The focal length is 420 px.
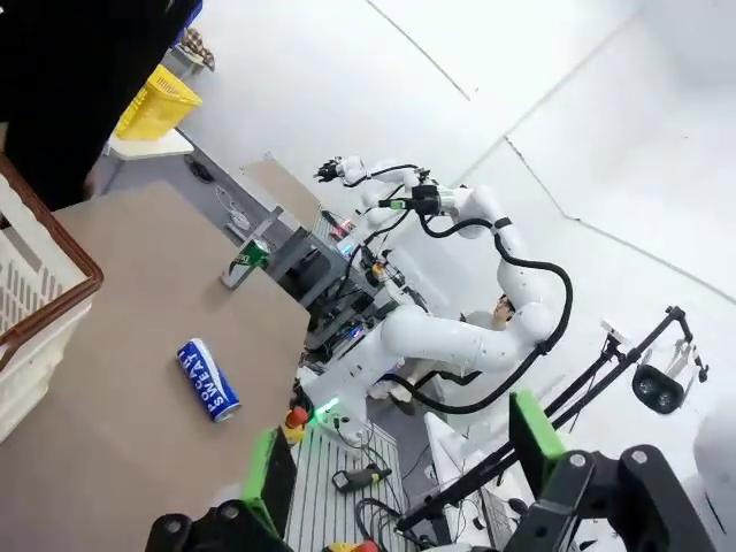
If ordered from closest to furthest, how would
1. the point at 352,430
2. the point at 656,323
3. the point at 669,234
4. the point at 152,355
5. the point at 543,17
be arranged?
the point at 152,355
the point at 352,430
the point at 656,323
the point at 669,234
the point at 543,17

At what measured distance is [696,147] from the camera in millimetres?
2967

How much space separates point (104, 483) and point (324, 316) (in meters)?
2.712

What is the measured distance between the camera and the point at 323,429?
1058 millimetres

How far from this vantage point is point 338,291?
2959 millimetres

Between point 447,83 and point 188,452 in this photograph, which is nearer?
point 188,452

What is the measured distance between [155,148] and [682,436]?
2.860 metres

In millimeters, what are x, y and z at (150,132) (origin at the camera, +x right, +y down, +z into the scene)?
(-707, -484, 1150)

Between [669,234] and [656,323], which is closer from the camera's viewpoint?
[656,323]

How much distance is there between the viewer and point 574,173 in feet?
13.522

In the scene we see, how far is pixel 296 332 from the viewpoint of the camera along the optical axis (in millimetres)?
1072

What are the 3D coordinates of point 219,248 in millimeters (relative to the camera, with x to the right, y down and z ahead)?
(-403, -92, 1060)

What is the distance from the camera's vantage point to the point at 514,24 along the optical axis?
3572 mm

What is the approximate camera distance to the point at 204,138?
4.310 meters

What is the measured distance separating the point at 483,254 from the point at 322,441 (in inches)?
151.05

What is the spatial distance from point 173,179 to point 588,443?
3.880 meters

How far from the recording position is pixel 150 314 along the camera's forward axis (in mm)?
656

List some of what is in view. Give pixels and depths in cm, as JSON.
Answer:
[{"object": "green can", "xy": [251, 255], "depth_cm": 94.6}, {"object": "basket", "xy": [33, 277], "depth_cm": 32.7}, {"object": "blue can", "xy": [208, 381], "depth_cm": 60.3}]
